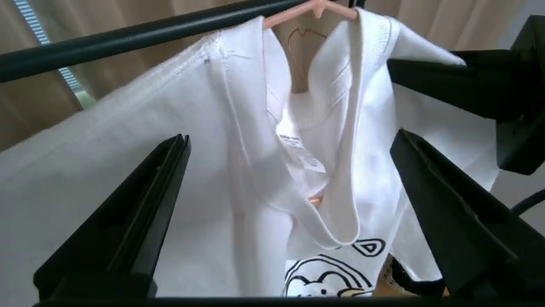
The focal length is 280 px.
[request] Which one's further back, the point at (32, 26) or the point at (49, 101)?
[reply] point at (49, 101)
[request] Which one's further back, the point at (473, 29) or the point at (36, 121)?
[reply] point at (473, 29)
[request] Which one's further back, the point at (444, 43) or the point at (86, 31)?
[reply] point at (444, 43)
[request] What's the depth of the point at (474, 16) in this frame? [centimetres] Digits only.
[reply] 75
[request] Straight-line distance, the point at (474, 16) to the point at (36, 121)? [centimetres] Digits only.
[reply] 108
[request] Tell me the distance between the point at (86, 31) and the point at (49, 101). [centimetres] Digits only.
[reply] 15
